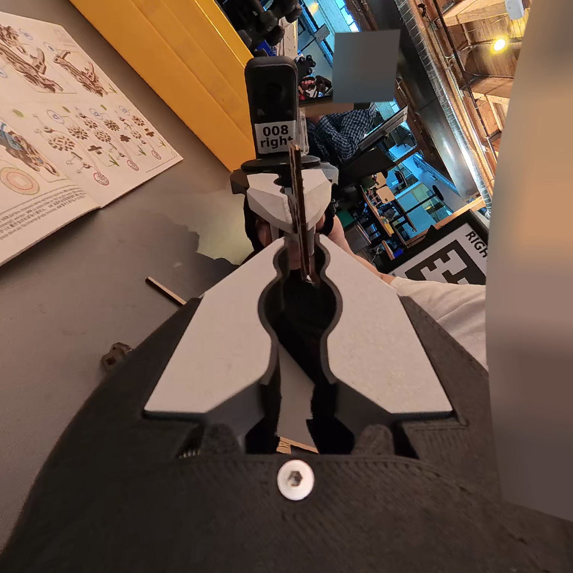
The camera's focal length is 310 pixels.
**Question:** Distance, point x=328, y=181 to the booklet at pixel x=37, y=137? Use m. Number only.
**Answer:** 0.181

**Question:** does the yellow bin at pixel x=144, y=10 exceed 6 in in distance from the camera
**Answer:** Yes.

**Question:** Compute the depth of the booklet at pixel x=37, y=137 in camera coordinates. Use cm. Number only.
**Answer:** 18.8

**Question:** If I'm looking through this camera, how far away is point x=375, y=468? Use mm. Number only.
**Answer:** 53

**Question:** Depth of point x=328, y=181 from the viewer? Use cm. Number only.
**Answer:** 21.5

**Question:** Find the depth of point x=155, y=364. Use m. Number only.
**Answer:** 0.078

